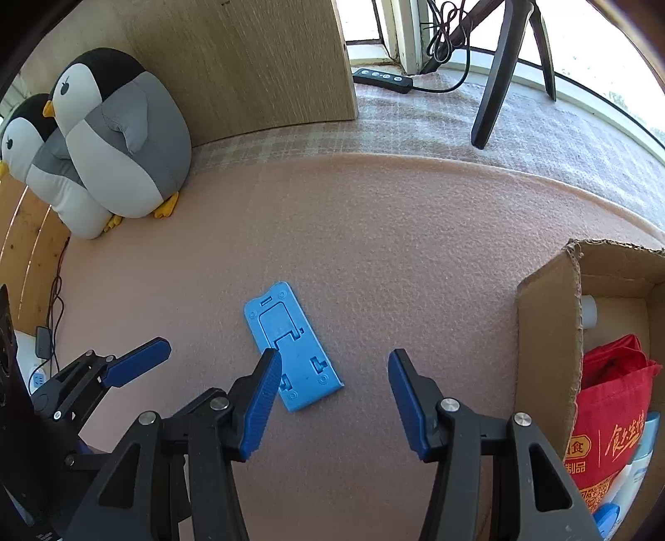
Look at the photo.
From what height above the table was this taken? roughly 5.9 inches
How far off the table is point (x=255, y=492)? roughly 0.0 inches
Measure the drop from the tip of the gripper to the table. roughly 0.7 inches
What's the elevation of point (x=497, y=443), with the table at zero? roughly 2.7 inches
